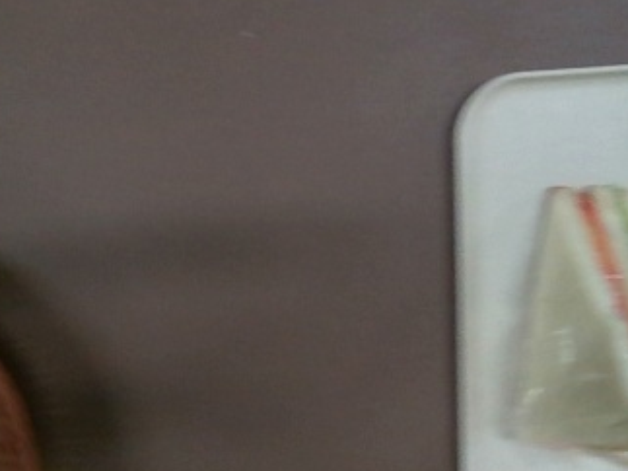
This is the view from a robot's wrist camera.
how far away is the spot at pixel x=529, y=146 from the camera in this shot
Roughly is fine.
Its depth is about 42 centimeters.

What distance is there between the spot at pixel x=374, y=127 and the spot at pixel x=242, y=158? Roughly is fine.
About 8 centimeters apart.

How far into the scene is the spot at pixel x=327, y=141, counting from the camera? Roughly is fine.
About 43 centimeters from the camera.

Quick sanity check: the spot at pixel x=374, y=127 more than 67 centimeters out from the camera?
no

